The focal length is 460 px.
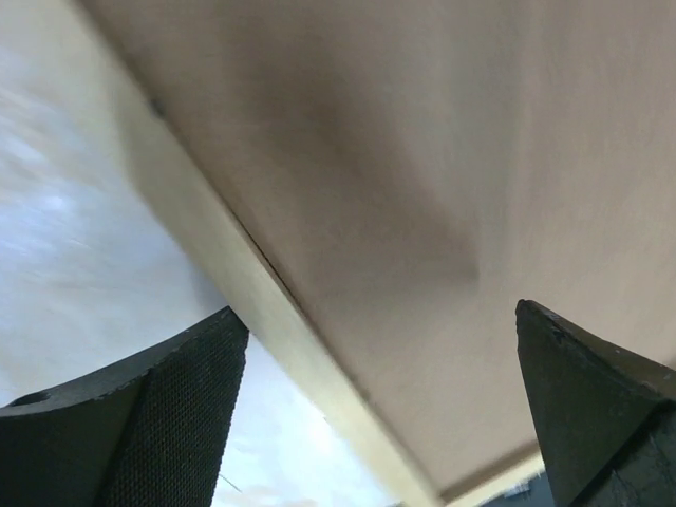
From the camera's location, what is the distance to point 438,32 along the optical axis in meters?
0.122

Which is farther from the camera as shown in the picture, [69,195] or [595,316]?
[595,316]

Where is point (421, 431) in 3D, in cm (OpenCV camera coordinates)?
(3.7, 7.9, 19.9)

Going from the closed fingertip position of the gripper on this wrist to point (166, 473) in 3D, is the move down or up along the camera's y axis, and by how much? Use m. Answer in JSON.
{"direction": "down", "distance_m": 0.025}

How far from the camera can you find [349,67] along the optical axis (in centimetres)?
12.1

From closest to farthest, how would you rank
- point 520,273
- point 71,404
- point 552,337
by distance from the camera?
point 71,404
point 552,337
point 520,273

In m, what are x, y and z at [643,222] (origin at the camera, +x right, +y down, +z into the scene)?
(0.118, -0.012, 0.165)

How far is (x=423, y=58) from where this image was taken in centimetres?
12.4

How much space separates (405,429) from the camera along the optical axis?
196 millimetres

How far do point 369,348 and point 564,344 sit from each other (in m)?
0.079

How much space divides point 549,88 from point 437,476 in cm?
18.3

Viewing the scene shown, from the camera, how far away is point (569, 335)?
105mm

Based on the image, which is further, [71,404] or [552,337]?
[552,337]

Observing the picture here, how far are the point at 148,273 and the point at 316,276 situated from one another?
1.97 inches

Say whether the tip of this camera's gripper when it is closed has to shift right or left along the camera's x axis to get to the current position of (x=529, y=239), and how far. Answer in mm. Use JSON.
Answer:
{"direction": "right", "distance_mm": 54}

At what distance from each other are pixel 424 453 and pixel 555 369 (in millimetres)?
118

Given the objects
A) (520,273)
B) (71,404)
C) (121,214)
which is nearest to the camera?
(71,404)

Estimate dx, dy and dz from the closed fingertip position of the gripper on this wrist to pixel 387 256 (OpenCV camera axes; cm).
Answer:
(0.2, -1.8, 0.3)

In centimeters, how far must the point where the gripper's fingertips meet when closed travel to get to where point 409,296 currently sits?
1.7

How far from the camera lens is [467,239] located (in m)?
0.154

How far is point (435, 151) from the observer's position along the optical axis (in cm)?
13.8

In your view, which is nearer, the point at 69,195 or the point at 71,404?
the point at 71,404

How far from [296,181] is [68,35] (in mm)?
62

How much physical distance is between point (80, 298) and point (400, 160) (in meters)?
0.103

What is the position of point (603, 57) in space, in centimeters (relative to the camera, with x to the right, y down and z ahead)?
(8.2, -6.0, 13.2)

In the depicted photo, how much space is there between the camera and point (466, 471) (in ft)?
0.729

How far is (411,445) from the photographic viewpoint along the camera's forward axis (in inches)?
7.97
